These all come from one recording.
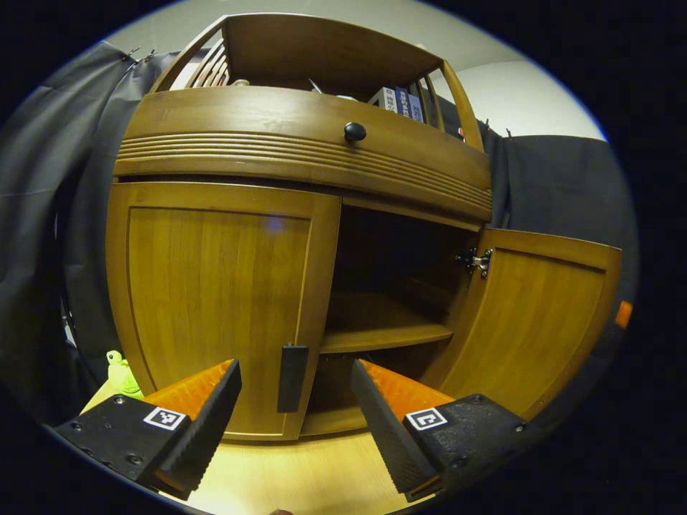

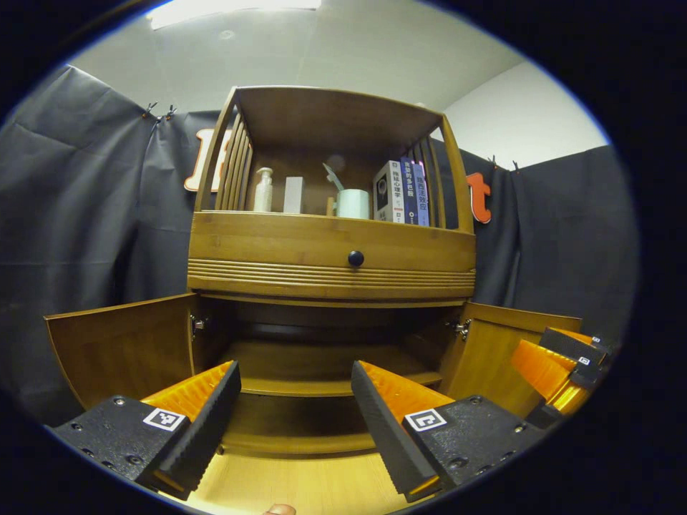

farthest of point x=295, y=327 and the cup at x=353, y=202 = point x=295, y=327
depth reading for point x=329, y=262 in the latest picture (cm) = 17.5
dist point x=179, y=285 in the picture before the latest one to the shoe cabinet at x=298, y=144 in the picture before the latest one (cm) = 20.7
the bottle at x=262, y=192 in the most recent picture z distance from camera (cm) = 29.0
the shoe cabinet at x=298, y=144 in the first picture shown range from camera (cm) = 20.1
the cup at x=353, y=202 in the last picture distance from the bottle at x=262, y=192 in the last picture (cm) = 13.1
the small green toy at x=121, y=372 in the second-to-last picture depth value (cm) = 22.2
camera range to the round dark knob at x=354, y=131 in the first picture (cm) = 20.6
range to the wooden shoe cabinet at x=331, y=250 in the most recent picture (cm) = 17.5
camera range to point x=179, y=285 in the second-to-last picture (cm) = 19.0
